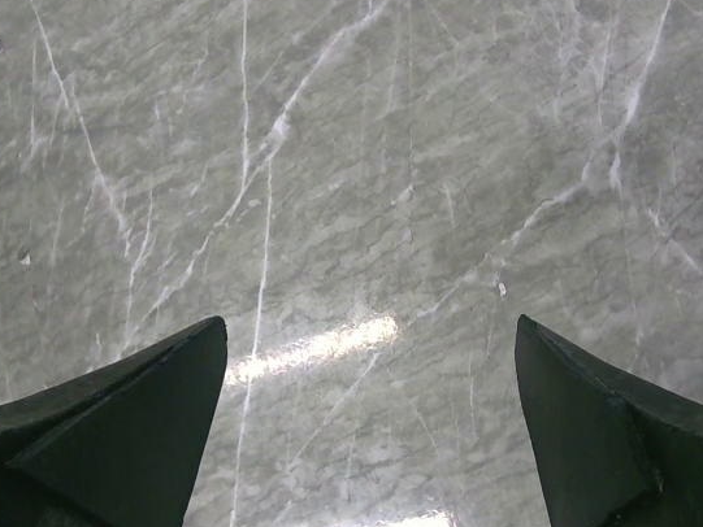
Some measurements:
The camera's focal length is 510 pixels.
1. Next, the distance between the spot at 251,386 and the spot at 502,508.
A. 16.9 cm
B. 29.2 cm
A. 16.9 cm
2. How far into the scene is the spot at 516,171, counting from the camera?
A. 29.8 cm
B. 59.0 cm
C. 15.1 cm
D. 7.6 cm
A. 29.8 cm
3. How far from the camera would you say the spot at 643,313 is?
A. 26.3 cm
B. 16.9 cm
A. 26.3 cm
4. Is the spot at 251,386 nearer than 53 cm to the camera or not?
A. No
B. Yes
B. Yes
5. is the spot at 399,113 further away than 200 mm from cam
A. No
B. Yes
B. Yes
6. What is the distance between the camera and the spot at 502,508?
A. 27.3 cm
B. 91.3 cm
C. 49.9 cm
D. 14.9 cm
A. 27.3 cm
